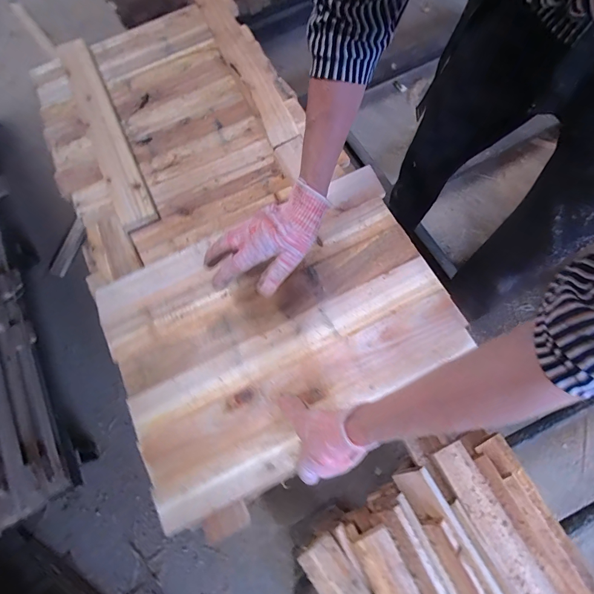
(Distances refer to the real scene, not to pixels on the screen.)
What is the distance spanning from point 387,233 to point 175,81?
58.0 centimetres

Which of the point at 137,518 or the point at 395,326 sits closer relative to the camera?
the point at 395,326

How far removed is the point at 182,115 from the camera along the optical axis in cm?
68.7

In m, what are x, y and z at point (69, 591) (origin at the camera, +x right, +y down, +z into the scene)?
(-0.553, 0.716, 0.818)

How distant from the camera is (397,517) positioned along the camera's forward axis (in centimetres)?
56.5

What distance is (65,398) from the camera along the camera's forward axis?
0.931m

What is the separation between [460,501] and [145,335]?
1.978 feet

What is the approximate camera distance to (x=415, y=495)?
1.973 ft

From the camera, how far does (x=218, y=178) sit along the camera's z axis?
63.3 centimetres

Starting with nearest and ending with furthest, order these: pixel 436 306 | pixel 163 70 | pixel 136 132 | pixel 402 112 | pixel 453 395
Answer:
1. pixel 453 395
2. pixel 436 306
3. pixel 136 132
4. pixel 163 70
5. pixel 402 112

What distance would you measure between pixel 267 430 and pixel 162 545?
670 mm

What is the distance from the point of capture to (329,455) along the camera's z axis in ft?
1.281

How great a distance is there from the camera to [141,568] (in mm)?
852

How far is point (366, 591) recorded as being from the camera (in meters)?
0.533

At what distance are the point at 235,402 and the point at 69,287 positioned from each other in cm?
94.5

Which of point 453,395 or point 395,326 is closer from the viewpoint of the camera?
point 453,395

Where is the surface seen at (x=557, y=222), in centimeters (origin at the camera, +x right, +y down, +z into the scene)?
(38.6, -11.0, 49.9)

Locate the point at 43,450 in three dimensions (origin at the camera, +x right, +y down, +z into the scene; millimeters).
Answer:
(-598, 362, 795)

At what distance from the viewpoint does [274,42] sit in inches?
52.39

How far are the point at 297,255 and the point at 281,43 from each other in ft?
4.356

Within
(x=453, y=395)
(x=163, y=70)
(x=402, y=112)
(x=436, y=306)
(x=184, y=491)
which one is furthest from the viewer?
(x=402, y=112)

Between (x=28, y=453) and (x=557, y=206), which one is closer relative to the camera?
(x=557, y=206)

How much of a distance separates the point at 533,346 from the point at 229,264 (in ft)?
1.096
